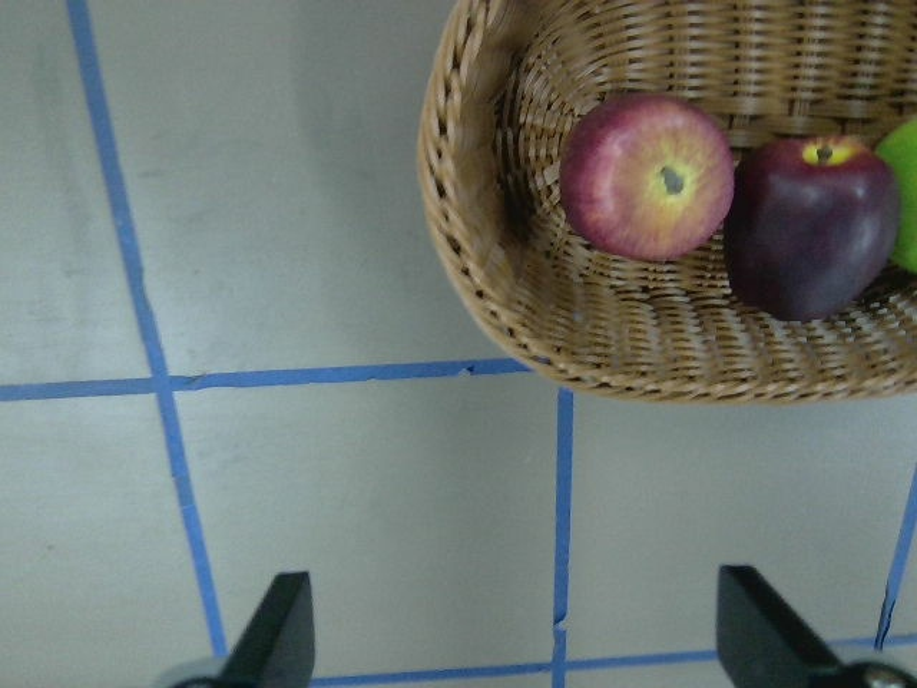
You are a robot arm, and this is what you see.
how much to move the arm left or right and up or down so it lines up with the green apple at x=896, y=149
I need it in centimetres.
The offset is 19.8 cm right and 13.6 cm up.
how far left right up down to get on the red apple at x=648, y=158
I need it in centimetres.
Approximately 6.5 cm right and 12.3 cm up.
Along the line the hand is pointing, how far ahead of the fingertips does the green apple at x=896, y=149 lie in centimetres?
About 17.9 cm, forward only.
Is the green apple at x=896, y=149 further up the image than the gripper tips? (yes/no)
Yes.
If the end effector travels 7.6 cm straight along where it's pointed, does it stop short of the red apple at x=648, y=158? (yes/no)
Yes
